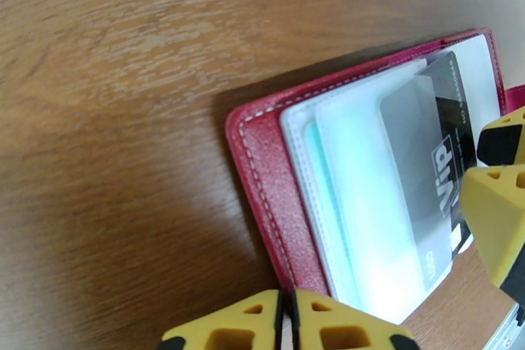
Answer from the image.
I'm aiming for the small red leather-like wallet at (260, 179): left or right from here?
left

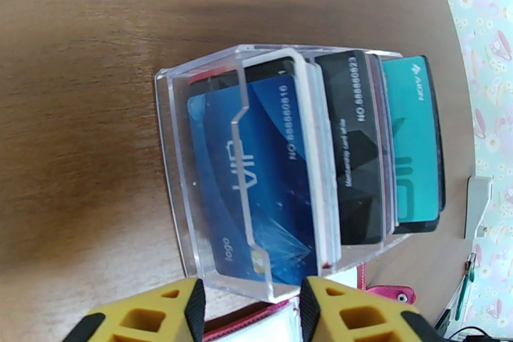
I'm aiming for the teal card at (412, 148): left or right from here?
right

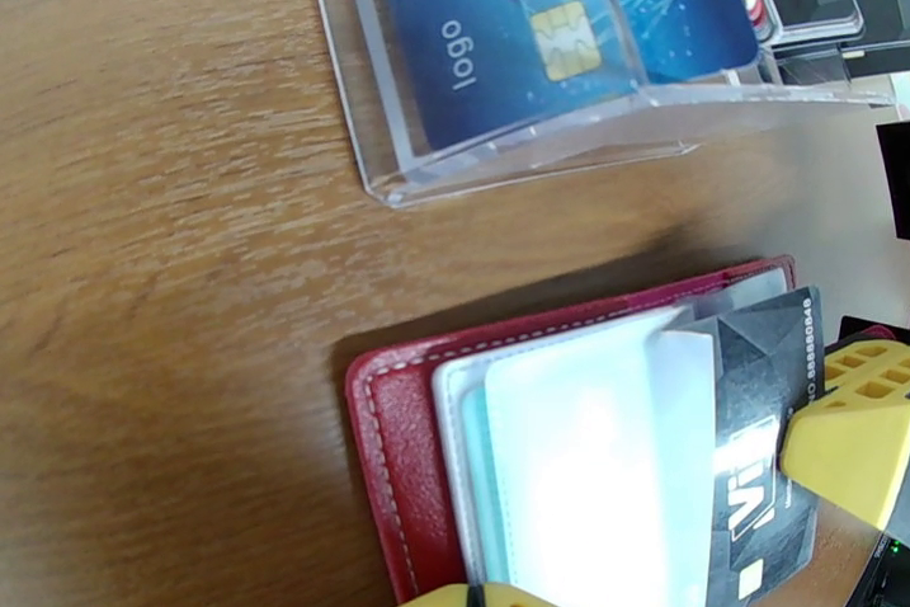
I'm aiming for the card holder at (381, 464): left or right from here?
left

